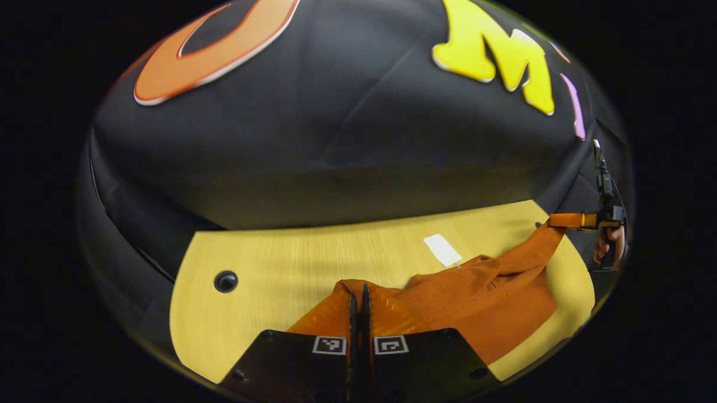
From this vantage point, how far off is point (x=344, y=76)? 19.3 cm
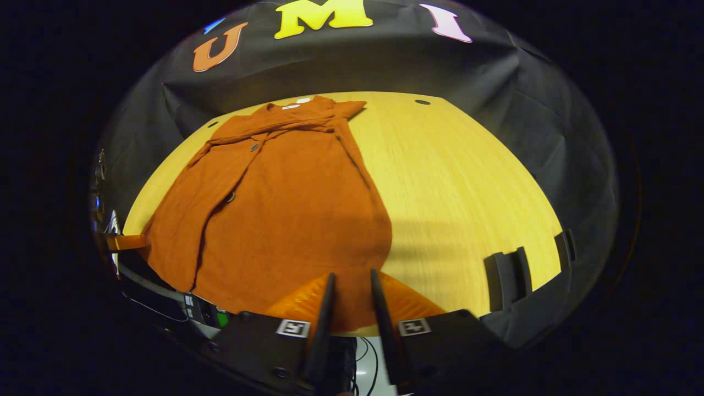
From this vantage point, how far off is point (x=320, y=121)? 32.5 cm
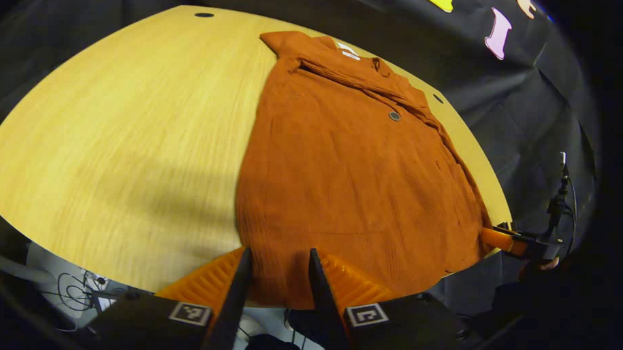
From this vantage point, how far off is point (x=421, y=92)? 49.7 cm
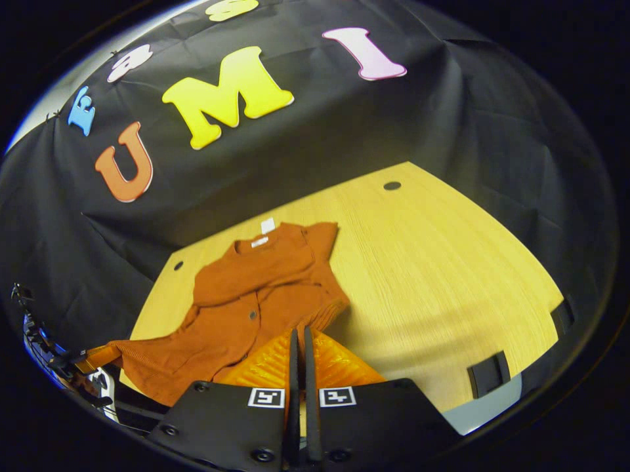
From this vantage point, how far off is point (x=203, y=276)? 52.9 cm
